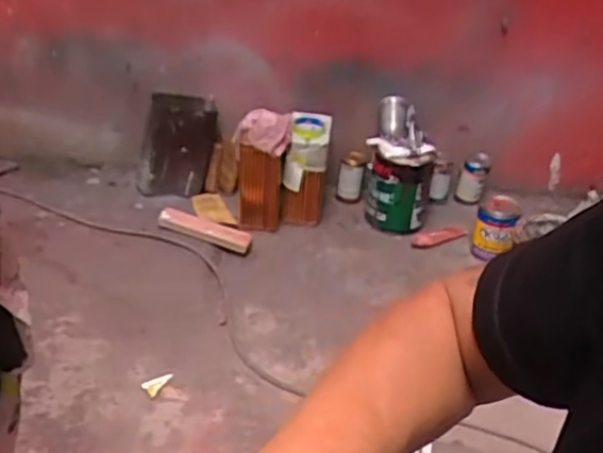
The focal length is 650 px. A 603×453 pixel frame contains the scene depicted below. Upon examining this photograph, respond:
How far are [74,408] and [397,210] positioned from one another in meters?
0.905

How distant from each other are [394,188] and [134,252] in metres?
0.643

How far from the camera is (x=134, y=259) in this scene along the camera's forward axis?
1.412m

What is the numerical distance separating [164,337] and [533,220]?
2.610 feet

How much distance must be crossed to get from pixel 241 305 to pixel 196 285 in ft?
0.390

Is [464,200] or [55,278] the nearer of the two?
[55,278]

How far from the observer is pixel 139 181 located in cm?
173.3

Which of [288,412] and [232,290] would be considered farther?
[232,290]

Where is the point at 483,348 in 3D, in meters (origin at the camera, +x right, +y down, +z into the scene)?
(0.110, 0.073, 0.391)

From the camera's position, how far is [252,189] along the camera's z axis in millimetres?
1569

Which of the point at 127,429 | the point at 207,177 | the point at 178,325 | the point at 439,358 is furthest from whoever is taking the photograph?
the point at 207,177

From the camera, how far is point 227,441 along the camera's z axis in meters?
1.005

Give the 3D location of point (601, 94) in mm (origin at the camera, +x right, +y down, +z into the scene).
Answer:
(780, -345, 1700)

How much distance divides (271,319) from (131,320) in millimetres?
280

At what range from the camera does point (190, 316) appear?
1289 mm

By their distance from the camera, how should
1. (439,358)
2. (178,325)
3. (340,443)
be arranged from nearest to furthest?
(340,443), (439,358), (178,325)

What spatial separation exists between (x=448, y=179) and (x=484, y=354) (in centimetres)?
140.2

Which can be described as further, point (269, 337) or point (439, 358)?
point (269, 337)

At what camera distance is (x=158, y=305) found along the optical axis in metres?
1.304

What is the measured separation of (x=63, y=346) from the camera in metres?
1.174

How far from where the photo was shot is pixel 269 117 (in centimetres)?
154.5

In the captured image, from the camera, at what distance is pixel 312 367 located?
119.3cm

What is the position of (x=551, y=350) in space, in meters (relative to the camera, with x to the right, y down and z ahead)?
(0.131, 0.065, 0.340)
